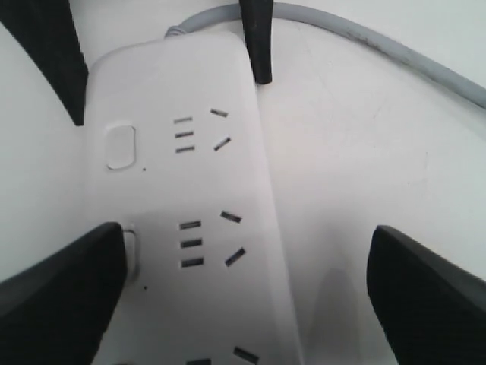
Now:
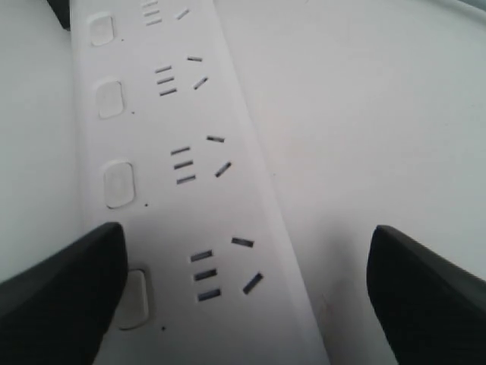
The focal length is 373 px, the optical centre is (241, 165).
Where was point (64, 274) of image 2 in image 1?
on the gripper
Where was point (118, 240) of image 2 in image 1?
on the gripper
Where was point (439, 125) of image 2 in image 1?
out of view
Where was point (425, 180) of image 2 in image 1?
out of view
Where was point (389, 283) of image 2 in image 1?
on the gripper
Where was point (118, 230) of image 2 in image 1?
on the gripper
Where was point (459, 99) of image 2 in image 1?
out of view
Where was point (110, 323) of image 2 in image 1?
on the gripper
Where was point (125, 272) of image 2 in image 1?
on the gripper
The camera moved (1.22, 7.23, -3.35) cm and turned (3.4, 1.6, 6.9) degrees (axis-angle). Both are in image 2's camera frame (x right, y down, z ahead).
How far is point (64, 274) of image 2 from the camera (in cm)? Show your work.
Match in image 1: it moves with the camera, so can't triangulate
Depth ~ 8.5 cm
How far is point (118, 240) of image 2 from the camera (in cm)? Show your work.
Match in image 1: it moves with the camera, so can't triangulate
Depth ~ 11.4 cm
